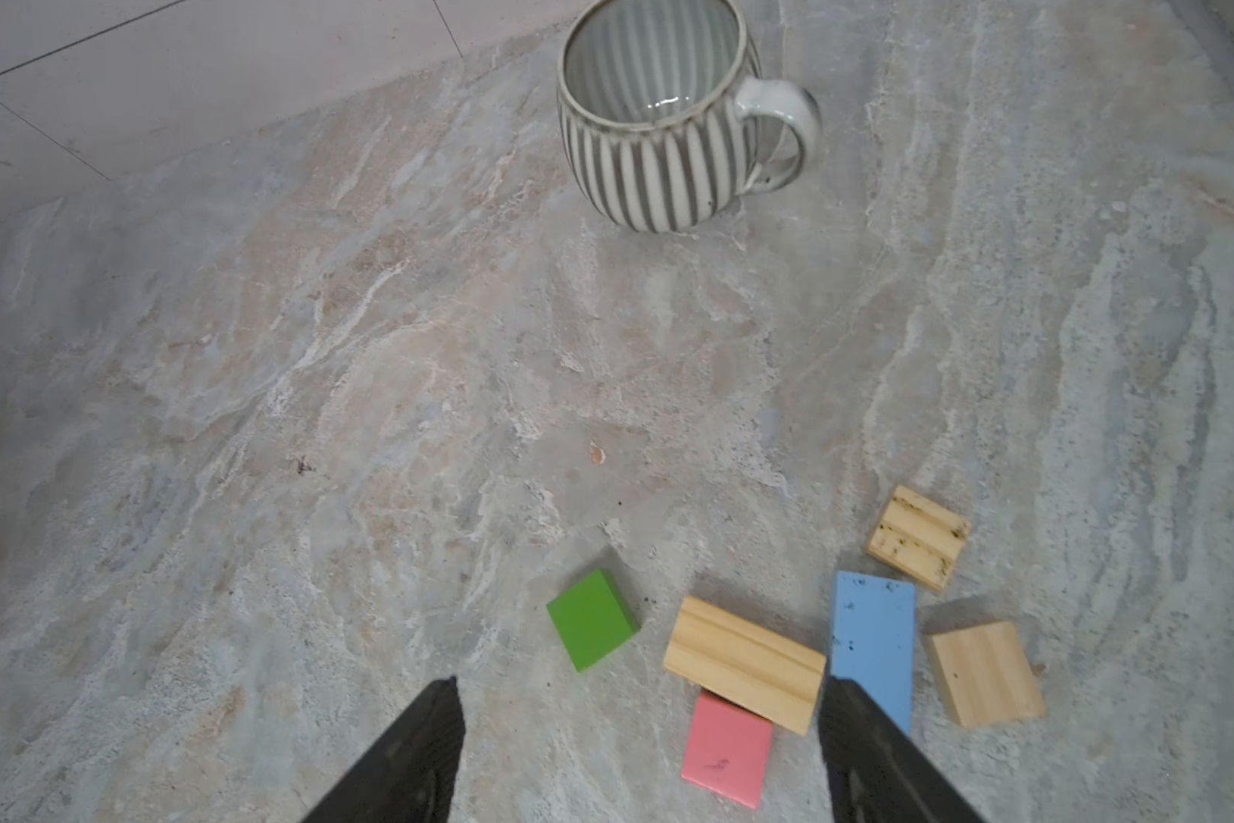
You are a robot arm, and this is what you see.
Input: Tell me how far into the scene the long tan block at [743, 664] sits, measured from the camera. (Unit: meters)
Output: ~0.209 meters
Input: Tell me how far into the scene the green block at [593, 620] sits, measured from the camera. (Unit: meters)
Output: ~0.224 meters
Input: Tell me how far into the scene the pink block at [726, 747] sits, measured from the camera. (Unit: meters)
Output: ~0.202 meters
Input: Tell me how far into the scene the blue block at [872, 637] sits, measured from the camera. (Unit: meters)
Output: ~0.202 meters
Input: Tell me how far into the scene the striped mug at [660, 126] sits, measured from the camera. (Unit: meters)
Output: ~0.218 meters
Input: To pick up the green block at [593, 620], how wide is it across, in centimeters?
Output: ~3.2 centimeters
